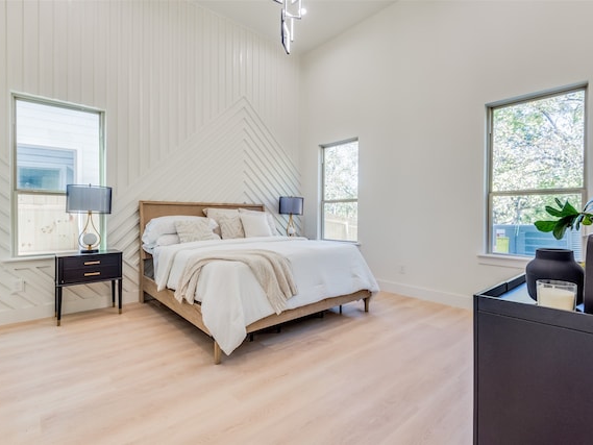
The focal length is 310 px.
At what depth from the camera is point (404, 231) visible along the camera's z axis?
4183 millimetres

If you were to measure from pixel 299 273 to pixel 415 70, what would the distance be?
3143mm

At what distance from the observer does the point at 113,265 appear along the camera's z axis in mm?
3184

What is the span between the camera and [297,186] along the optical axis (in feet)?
18.5

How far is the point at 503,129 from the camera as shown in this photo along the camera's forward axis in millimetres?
3447

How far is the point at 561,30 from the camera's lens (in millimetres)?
2991

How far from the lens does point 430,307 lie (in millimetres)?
3622

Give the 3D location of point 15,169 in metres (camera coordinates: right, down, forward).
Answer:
(-2.82, -0.53, 2.97)

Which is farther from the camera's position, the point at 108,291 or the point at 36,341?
the point at 108,291

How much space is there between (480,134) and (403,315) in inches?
85.5

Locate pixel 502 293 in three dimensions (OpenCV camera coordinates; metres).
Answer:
(0.83, 0.28, 1.27)

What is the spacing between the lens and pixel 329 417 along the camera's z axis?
1661 mm

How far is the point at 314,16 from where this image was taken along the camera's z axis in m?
4.47

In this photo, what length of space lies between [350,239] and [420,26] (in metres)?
3.03

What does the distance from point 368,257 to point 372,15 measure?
351 centimetres

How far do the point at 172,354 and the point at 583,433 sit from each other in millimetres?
2320

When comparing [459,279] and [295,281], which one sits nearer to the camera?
[295,281]

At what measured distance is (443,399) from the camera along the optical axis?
72.4 inches

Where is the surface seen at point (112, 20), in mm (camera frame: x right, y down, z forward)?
(-2156, -2361, 3502)

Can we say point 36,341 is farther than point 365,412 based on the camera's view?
Yes

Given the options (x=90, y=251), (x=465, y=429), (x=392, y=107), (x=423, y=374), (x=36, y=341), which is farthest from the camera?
(x=392, y=107)

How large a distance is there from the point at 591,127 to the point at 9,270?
5.60 m

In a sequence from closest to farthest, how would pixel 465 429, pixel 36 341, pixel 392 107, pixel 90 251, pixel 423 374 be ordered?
1. pixel 465 429
2. pixel 423 374
3. pixel 36 341
4. pixel 90 251
5. pixel 392 107
